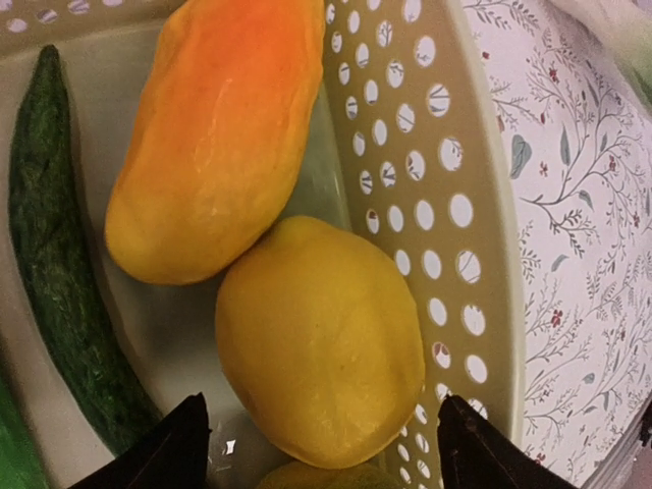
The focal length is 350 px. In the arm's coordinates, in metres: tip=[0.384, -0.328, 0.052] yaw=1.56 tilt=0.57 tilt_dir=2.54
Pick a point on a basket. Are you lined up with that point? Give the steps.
Basket: at (405, 168)
Going straight down, the gripper lands at: (324, 415)
Error right in the picture ≈ 0.027 m
Error up in the picture ≈ 0.074 m
Picture right, in the arm's axes = (cos(yaw), sin(yaw)) = (cos(1.56), sin(1.56)) = (0.011, 1.000)
Picture up, in the arm's axes = (-sin(yaw), cos(yaw)) = (-1.000, 0.011)
Move = error right × picture right + error up × picture up = 0.027 × (0.011, 1.000) + 0.074 × (-1.000, 0.011) = (-0.074, 0.028) m
New position = tip + move = (0.384, -0.328) + (-0.074, 0.028) = (0.310, -0.300) m
Distance to move = √((-0.074)² + 0.028²) = 0.079 m
Lined up (within 0.02 m)? 0.079 ≥ 0.02, so no
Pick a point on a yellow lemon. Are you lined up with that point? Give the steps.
Yellow lemon: at (320, 346)
Going straight down, the gripper lands at: (324, 415)
Error right in the picture ≈ -0.003 m
Error up in the picture ≈ 0.025 m
Picture right, in the arm's axes = (cos(yaw), sin(yaw)) = (cos(1.56), sin(1.56)) = (0.011, 1.000)
Picture up, in the arm's axes = (-sin(yaw), cos(yaw)) = (-1.000, 0.011)
Move = error right × picture right + error up × picture up = -0.003 × (0.011, 1.000) + 0.025 × (-1.000, 0.011) = (-0.025, -0.003) m
New position = tip + move = (0.384, -0.328) + (-0.025, -0.003) = (0.359, -0.331) m
Distance to move = √((-0.025)² + (-0.003)²) = 0.025 m
Lined up (within 0.02 m)? 0.025 ≥ 0.02, so no
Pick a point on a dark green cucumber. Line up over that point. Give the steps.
Dark green cucumber: at (48, 234)
Going straight down, the gripper lands at: (324, 415)
Error right in the picture ≈ -0.086 m
Error up in the picture ≈ 0.054 m
Picture right, in the arm's axes = (cos(yaw), sin(yaw)) = (cos(1.56), sin(1.56)) = (0.011, 1.000)
Picture up, in the arm's axes = (-sin(yaw), cos(yaw)) = (-1.000, 0.011)
Move = error right × picture right + error up × picture up = -0.086 × (0.011, 1.000) + 0.054 × (-1.000, 0.011) = (-0.055, -0.085) m
New position = tip + move = (0.384, -0.328) + (-0.055, -0.085) = (0.329, -0.413) m
Distance to move = √((-0.055)² + (-0.085)²) = 0.101 m
Lined up before the move (within 0.02 m)? 0.101 ≥ 0.02, so no
